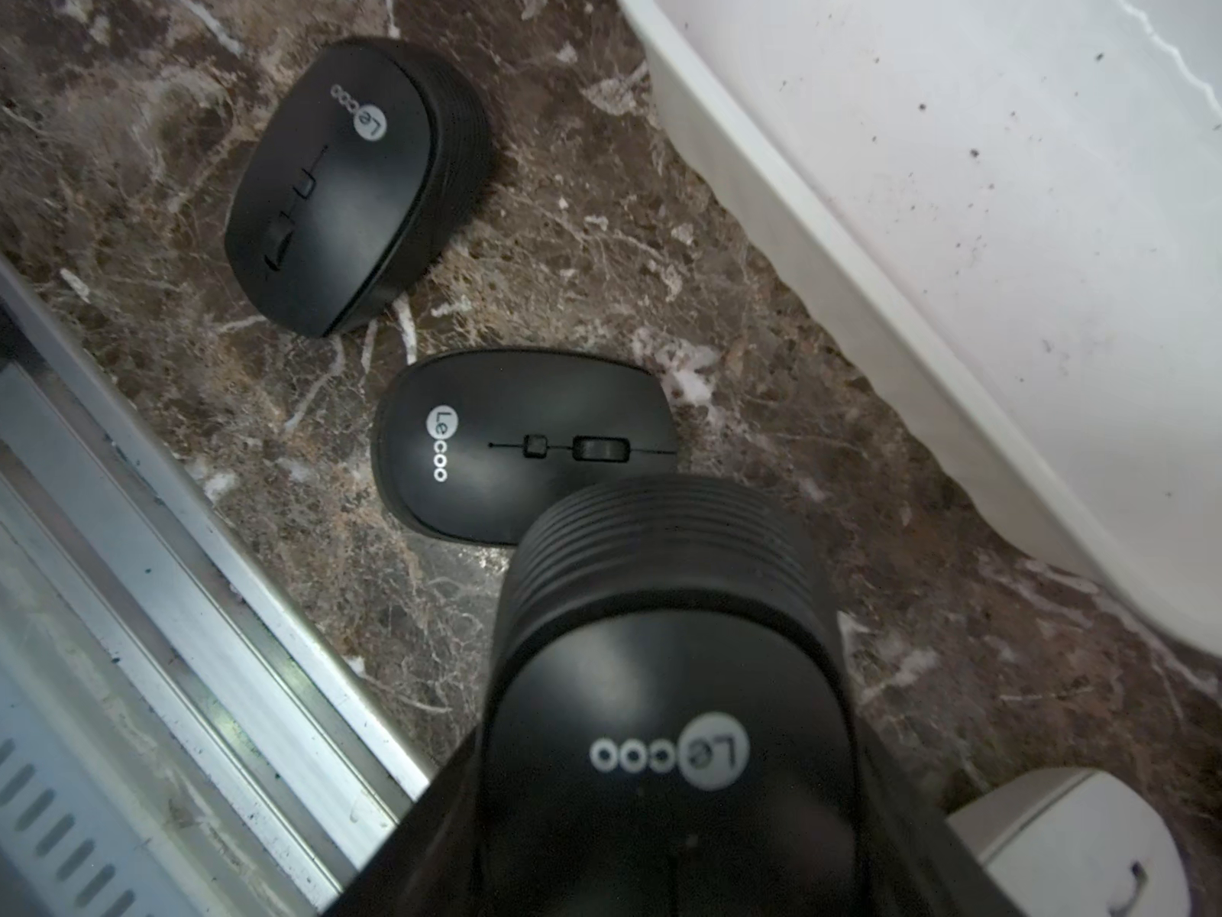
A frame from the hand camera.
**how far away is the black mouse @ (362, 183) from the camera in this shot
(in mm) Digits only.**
156

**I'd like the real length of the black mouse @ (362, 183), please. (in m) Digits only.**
0.097

